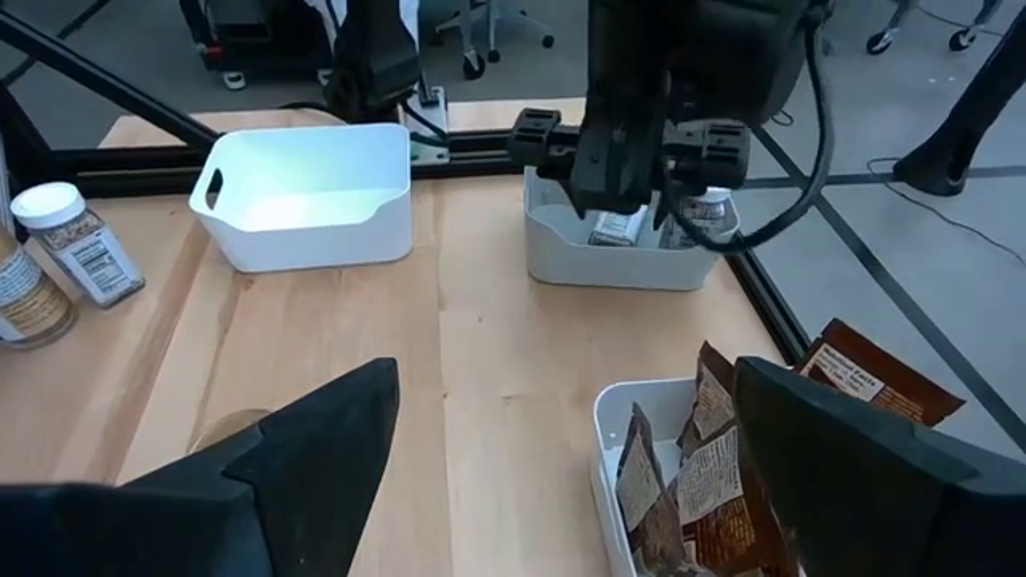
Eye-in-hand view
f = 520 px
How long is the jar label at (93, 258) physically?
=> ~6.0 centimeters
How far back from the lens is the white-lidded spice jar at (72, 233)?
=> ~41.9 centimeters
Checking: how far is the jar label at (93, 258) from my camera right now?
=> ~44.1 centimeters
